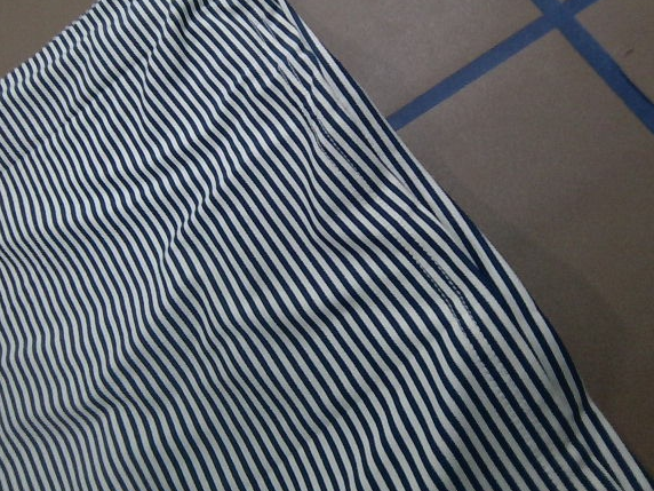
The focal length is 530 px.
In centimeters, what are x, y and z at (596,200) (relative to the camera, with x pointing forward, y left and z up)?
(23.9, -12.2, 2.0)

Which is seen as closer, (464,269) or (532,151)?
(464,269)

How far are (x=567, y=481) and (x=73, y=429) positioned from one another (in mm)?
249

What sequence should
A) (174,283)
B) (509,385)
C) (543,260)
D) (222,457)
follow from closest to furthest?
(509,385) < (543,260) < (222,457) < (174,283)

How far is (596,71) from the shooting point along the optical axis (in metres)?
0.25

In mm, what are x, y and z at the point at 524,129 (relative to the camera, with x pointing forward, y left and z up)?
(258, -96, 56)

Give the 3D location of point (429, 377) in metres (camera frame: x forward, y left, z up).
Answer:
(0.229, -0.044, -0.057)

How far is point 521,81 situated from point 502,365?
141mm

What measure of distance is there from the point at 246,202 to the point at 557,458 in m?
0.19

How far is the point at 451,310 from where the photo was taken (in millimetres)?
233

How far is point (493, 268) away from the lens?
229 mm

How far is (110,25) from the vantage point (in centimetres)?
35.7

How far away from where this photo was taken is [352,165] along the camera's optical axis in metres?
0.26

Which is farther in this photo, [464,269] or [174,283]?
[174,283]

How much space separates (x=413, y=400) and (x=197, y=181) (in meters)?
0.17

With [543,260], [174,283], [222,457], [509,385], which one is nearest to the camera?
[509,385]

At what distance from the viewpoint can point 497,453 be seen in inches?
8.68

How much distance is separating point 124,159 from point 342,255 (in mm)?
159

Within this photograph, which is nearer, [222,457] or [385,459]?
[385,459]

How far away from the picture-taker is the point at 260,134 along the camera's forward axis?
0.968 feet

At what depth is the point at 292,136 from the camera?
28.5cm

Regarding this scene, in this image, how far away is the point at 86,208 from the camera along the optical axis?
1.064 ft

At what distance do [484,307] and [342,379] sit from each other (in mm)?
74
